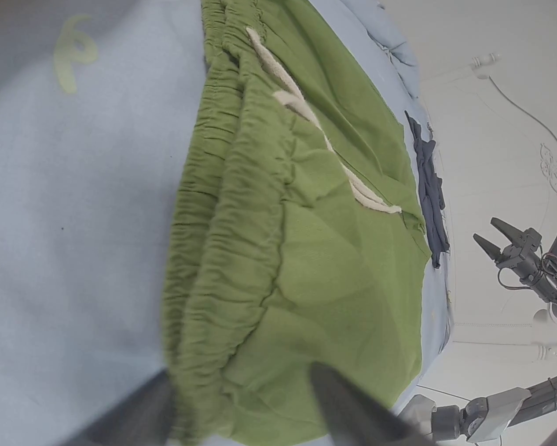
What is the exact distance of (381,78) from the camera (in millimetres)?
503

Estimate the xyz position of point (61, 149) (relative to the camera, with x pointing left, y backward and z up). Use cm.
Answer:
(8.3, -6.4, 3.2)

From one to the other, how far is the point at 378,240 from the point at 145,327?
0.718ft

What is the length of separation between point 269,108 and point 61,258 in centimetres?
11.2

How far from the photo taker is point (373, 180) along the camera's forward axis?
0.230 metres

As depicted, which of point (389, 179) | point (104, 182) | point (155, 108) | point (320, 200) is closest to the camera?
point (104, 182)

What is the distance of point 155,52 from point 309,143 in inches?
4.00

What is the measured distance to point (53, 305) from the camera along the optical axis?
54 millimetres

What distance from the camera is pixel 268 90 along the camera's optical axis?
117 mm

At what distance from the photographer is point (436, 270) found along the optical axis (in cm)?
62.3

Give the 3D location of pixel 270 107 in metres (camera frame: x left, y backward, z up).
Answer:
(0.003, -0.109, 0.058)

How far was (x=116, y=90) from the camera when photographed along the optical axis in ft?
0.273

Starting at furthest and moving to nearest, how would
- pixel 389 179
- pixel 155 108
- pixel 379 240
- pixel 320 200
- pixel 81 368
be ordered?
pixel 389 179 → pixel 379 240 → pixel 320 200 → pixel 155 108 → pixel 81 368

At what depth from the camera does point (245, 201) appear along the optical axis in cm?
9.1

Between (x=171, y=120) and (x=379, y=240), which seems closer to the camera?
(x=171, y=120)

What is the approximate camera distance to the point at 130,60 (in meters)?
0.089

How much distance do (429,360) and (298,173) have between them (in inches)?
28.18

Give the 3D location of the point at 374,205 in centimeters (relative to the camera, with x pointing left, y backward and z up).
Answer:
(-9.6, -22.5, 1.9)

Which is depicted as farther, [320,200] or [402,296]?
[402,296]

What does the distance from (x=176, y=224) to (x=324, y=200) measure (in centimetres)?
8.6

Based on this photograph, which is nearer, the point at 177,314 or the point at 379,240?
the point at 177,314

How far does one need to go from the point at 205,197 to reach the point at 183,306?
0.154 feet

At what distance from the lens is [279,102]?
4.62 inches
